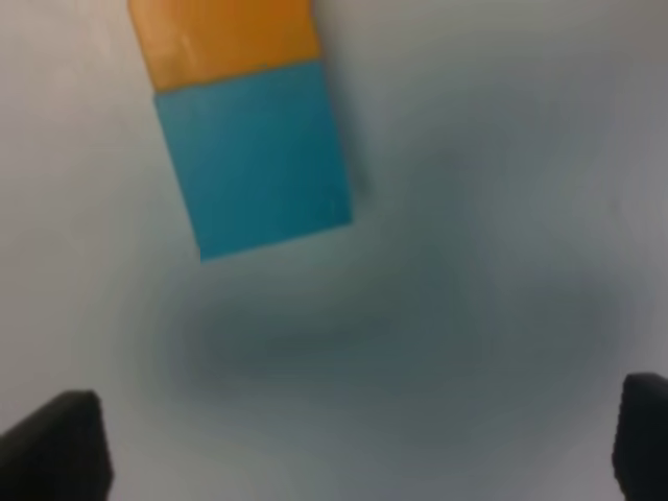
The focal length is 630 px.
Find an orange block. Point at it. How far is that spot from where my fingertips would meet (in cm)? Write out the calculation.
Where the fingertips would meet: at (349, 409), depth ≈ 12.0 cm
Orange block: at (195, 41), depth ≈ 15.4 cm
Ahead = object depth − fingertip depth = 15.4 − 12.0 = 3.4 cm
Right of the fingertips ≈ -3.6 cm
Down from the fingertips ≈ -8.0 cm
Straight-line distance = √(ahead² + right² + down²) = √(3.4² + (-3.6)² + (-8.0)²) = 9.4 cm
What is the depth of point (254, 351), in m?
0.21
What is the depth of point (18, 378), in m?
0.19
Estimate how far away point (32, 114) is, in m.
0.18
